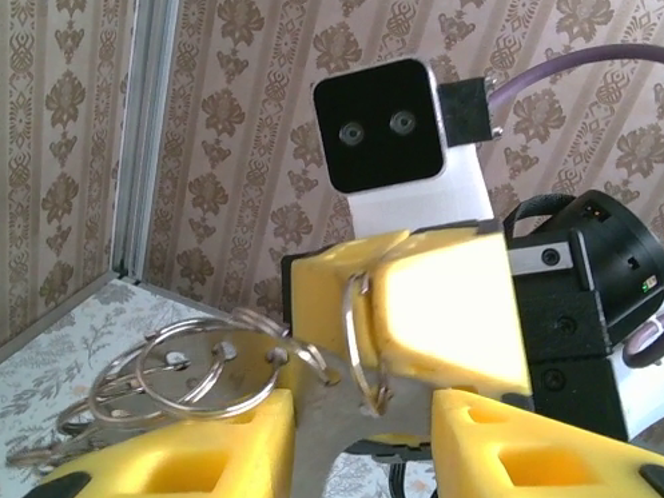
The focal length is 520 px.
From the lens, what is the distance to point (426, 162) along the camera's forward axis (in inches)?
6.82

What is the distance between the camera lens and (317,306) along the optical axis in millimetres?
105

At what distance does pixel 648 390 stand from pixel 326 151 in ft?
0.755

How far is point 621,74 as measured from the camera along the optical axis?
619 millimetres

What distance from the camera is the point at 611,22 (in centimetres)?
59.9

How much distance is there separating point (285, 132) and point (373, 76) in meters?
0.602

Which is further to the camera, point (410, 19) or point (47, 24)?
point (410, 19)

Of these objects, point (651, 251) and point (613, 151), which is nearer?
point (651, 251)

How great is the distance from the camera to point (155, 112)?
2.549 feet

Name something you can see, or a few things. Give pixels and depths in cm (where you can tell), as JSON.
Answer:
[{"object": "flat grey key", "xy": [307, 454], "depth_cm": 10.3}, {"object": "thin metal keyring", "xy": [356, 329]}]

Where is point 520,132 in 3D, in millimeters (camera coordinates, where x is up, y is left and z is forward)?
(155, -252, 677)

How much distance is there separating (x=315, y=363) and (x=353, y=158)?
0.321 feet

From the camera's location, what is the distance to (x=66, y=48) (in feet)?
1.983

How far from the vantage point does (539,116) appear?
66.3cm

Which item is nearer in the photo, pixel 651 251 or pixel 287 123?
pixel 651 251

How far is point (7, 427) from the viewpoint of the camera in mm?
576

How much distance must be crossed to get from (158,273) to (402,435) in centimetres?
87.0

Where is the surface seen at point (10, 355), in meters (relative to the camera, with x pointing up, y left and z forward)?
(-0.135, 0.409, 0.682)
